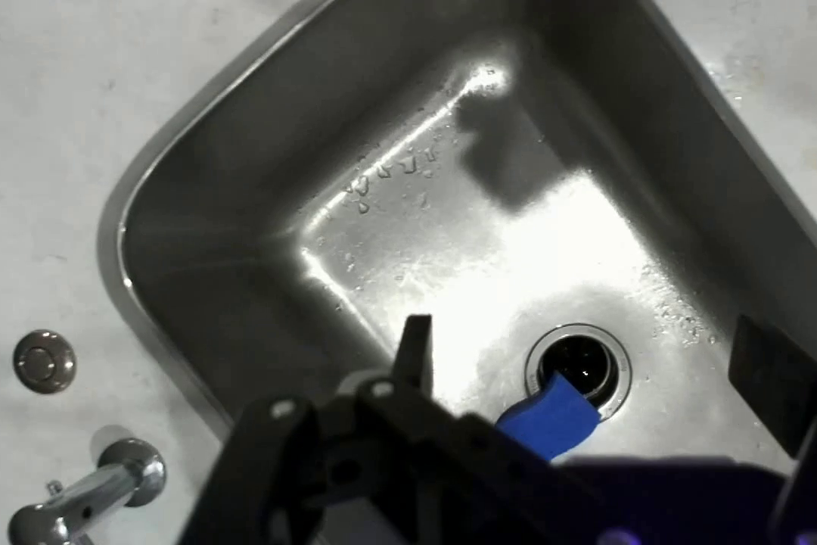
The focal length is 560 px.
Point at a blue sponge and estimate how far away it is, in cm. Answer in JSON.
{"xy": [551, 421], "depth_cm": 61.9}
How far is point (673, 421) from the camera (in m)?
0.629
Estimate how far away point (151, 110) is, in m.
0.377
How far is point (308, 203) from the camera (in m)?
0.596
